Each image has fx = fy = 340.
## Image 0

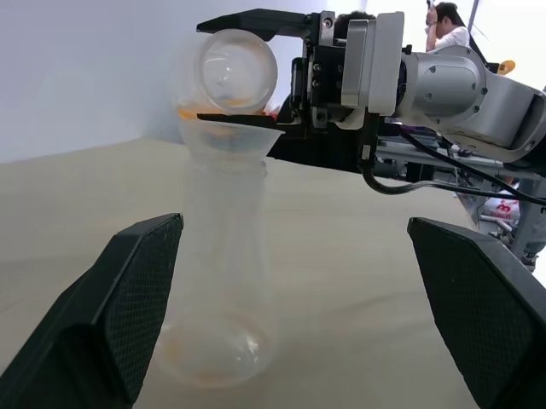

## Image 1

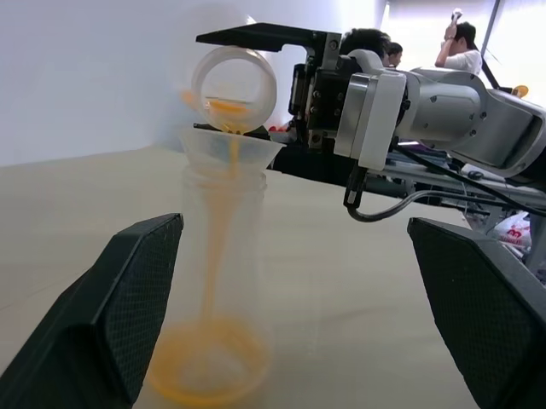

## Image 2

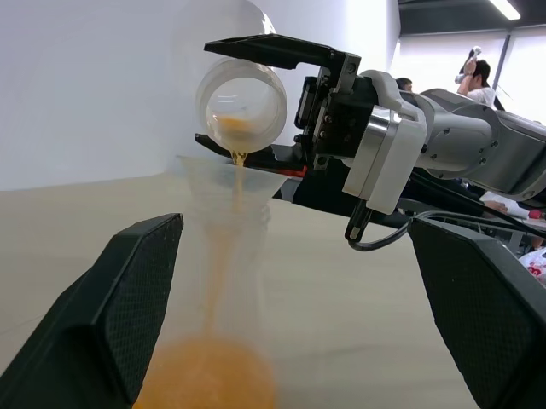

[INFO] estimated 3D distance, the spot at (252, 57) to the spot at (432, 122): 12.0 centimetres
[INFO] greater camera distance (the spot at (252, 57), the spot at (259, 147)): the spot at (259, 147)
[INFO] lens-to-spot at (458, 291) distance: 7.5 centimetres
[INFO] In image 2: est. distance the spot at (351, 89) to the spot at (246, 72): 6.2 centimetres
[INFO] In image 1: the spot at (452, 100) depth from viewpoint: 23.2 centimetres
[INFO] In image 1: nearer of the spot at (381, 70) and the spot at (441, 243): the spot at (441, 243)
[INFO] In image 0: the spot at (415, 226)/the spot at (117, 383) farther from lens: the spot at (415, 226)
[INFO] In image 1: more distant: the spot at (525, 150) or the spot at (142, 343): the spot at (525, 150)
